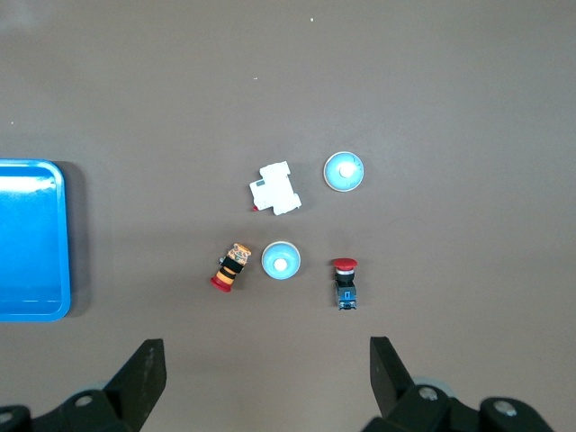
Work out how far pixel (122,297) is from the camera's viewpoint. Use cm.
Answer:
About 59.4 cm.
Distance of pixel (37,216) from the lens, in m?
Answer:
The depth is 0.577 m.
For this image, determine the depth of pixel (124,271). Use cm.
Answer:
Roughly 58.9 cm.
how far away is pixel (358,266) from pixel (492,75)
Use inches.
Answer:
Just about 14.9 in.
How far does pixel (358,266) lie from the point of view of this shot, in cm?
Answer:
It's roughly 58.8 cm from the lens.
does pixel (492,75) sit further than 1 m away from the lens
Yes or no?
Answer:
no
